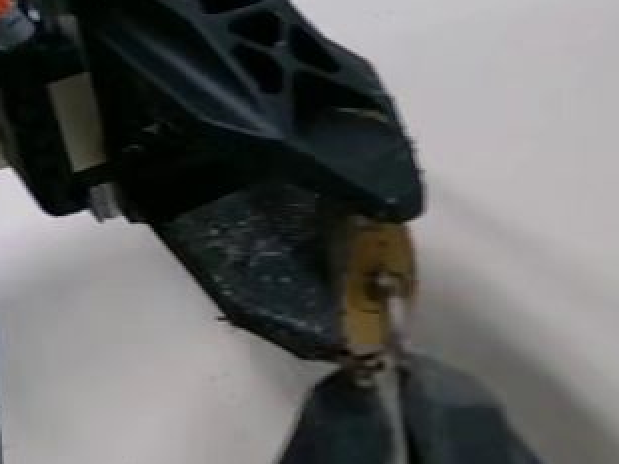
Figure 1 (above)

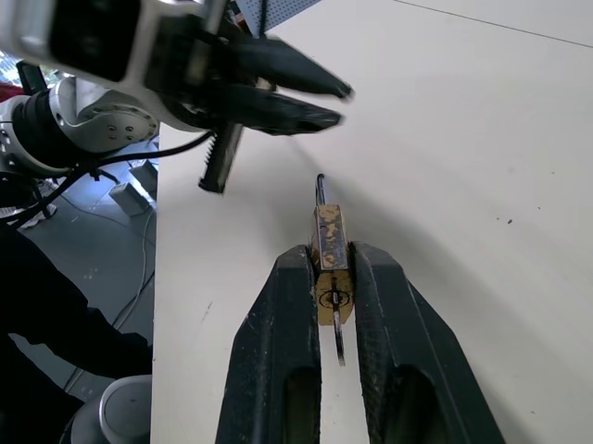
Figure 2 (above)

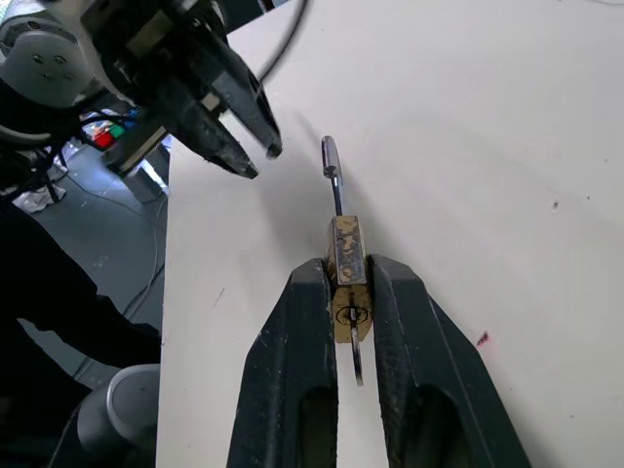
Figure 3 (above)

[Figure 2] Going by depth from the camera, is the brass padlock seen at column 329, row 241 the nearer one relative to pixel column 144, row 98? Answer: Yes.
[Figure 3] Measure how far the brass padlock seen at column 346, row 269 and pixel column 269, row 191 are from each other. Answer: ~8.1 in.
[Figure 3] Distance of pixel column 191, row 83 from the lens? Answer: ~5.8 in.
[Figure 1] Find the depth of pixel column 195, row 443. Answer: ~9.2 in.
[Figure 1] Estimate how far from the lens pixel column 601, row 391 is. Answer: ~7.6 in.
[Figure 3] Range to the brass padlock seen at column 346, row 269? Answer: ~3.6 in.
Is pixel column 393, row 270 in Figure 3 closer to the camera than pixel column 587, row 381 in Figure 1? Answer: Yes.
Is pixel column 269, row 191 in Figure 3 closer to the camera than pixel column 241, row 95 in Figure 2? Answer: No.
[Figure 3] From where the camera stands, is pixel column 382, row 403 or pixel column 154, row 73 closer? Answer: Pixel column 382, row 403.
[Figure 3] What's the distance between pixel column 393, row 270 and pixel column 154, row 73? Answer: ~4.8 in.
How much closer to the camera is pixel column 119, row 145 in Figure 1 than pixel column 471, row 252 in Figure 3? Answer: 1.7 in.
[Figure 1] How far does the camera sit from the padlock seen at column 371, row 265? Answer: ~4.2 in.
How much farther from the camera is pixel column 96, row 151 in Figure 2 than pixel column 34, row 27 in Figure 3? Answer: 2.9 in.
